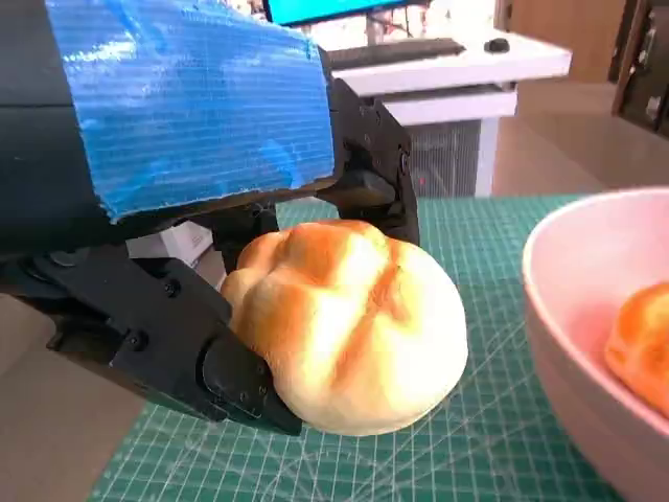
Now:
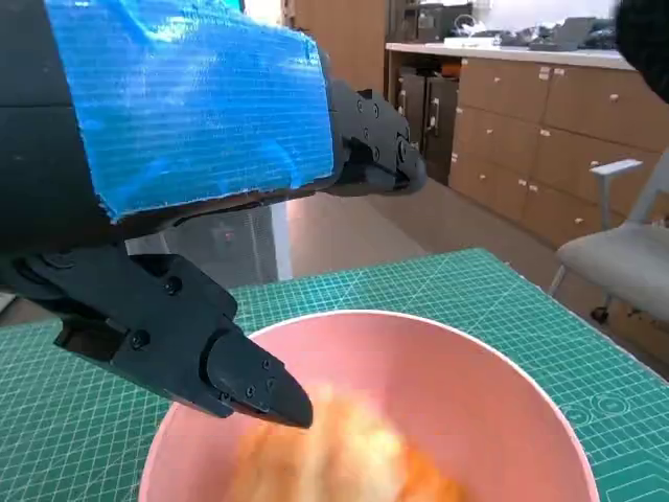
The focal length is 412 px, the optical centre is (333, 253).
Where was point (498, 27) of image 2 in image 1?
out of view
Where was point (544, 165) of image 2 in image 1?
out of view
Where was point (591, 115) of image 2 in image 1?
out of view
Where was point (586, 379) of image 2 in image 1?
out of view
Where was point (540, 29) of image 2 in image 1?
out of view
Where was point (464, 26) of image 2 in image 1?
out of view
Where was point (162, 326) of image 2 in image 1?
on the gripper
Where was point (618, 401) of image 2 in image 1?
out of view
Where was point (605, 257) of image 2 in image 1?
out of view
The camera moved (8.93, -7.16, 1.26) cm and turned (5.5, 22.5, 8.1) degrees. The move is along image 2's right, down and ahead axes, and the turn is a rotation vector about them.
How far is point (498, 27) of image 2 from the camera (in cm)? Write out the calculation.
Same point in image 1: out of view, so can't triangulate
Depth ≈ 245.9 cm
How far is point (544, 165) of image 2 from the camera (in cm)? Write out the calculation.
Same point in image 1: out of view, so can't triangulate
Depth ≈ 193.0 cm
